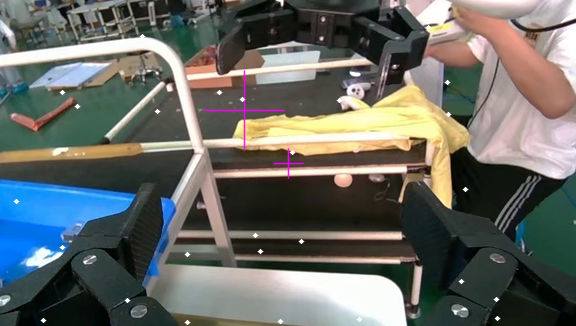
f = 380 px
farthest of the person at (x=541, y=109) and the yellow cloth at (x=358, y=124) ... yellow cloth
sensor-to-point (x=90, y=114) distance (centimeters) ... 364.2
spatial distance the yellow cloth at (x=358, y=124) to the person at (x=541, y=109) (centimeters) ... 44.7
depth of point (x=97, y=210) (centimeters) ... 54.7
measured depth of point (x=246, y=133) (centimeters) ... 125.3
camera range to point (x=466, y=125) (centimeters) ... 123.9
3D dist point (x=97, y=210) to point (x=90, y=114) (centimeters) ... 357.2
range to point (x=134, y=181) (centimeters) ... 69.7
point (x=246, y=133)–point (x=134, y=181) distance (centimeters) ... 59.2
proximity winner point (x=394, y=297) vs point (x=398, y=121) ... point (x=394, y=297)
